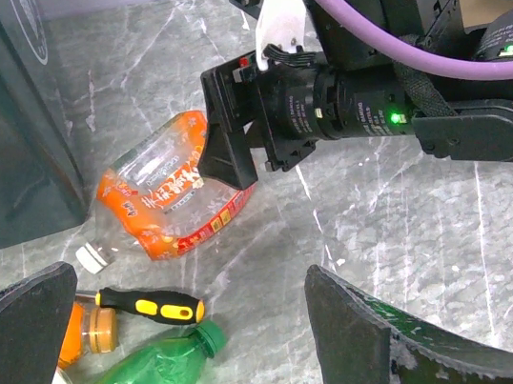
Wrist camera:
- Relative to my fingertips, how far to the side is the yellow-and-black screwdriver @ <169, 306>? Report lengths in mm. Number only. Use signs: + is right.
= -28
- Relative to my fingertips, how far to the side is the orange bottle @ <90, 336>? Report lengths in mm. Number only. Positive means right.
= -95
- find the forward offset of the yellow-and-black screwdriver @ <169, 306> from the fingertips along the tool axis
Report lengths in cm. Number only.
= 9.7
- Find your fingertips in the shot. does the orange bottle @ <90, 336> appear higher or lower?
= lower
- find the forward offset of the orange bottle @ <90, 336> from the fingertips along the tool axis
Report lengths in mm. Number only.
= 67
